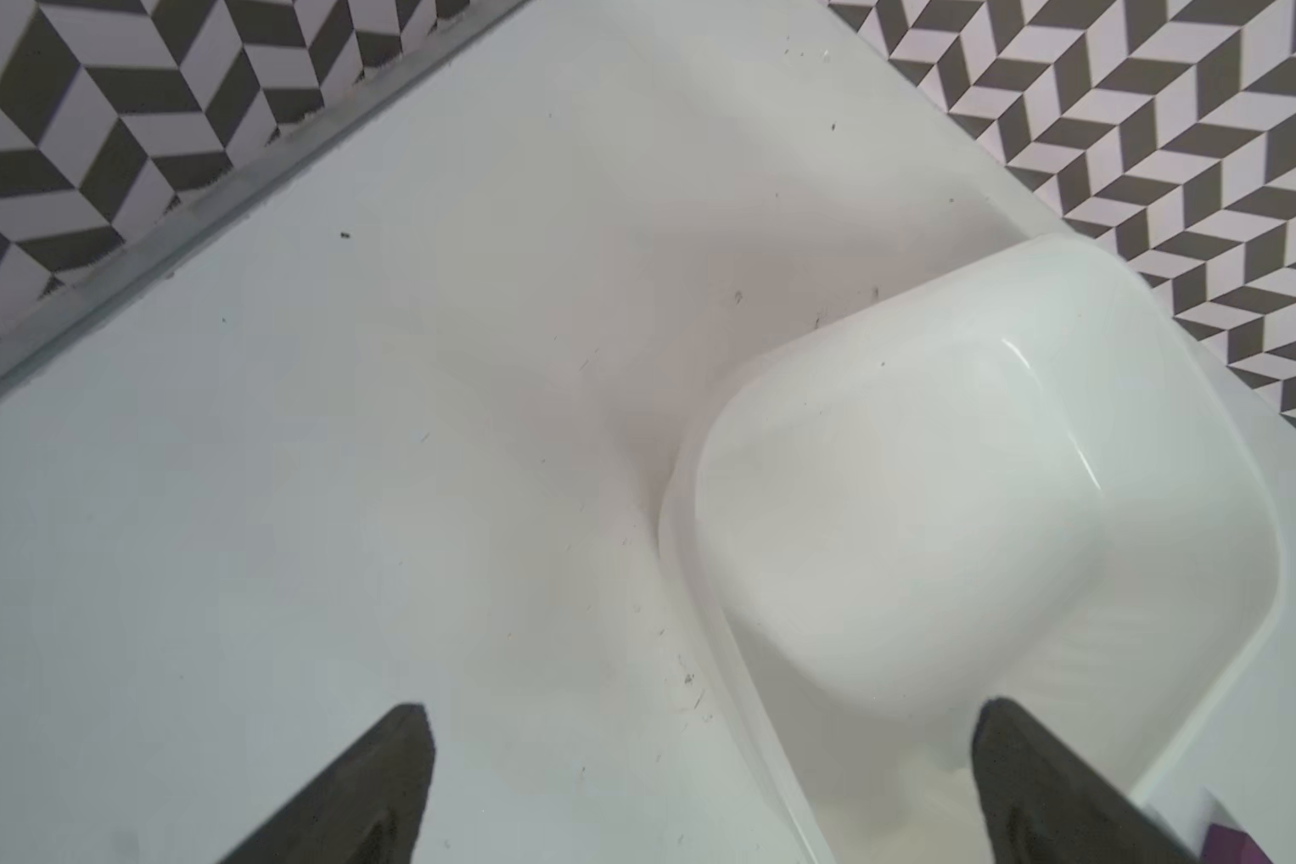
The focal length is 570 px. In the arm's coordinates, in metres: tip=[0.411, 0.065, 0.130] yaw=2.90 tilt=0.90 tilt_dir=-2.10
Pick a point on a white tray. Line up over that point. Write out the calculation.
White tray: at (959, 508)
Spot straight below the gripper: (562, 671)
Gap right in the picture ≈ 0.178 m
Gap up in the picture ≈ 0.061 m
Picture right, in the arm's axes = (cos(yaw), sin(yaw)) = (cos(2.90), sin(2.90)) = (-0.971, 0.239)
Picture up, in the arm's axes = (-sin(yaw), cos(yaw)) = (-0.239, -0.971)
Move = gap right × picture right + gap up × picture up = 0.178 × (-0.971, 0.239) + 0.061 × (-0.239, -0.971) = (-0.187, -0.017) m
Target = tip + move = (0.411, 0.065) + (-0.187, -0.017) = (0.224, 0.048) m
Distance to move = √((-0.187)² + (-0.017)²) = 0.188 m
Lined up before moving (within 0.02 m)? 0.188 ≥ 0.02, so no
